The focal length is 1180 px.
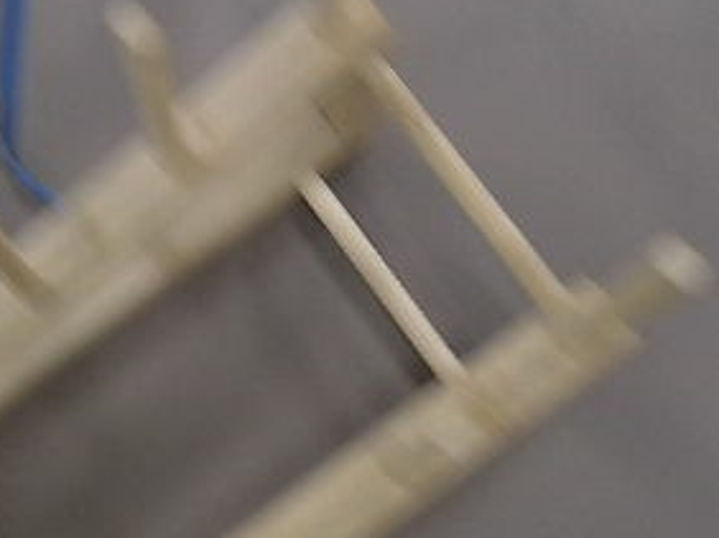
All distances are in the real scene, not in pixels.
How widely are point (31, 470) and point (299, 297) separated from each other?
112 millimetres

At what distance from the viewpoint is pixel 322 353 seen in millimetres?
415

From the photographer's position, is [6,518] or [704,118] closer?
[6,518]

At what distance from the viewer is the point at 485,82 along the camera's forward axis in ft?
1.451

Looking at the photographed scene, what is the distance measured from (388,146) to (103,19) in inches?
4.57

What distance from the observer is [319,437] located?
0.408 metres

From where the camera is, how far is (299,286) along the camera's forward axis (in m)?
0.419

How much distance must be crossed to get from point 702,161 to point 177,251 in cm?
19.2

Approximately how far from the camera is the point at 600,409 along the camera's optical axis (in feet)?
1.379

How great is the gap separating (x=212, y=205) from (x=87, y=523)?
0.386 feet

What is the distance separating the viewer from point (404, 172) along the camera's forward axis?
1.417 feet

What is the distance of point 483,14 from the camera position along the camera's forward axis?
17.67 inches

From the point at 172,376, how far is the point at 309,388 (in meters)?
0.048

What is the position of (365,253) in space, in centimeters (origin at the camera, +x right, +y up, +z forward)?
(0.2, 0.5, 41.7)

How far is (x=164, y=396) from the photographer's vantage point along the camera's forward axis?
40.8cm

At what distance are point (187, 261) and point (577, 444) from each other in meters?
0.149

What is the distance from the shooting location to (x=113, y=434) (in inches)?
15.89

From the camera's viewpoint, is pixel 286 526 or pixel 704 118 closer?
pixel 286 526

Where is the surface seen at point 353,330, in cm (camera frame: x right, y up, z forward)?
(-0.2, -2.2, 41.8)

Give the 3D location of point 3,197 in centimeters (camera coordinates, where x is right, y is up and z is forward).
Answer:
(-12.9, 2.6, 41.9)
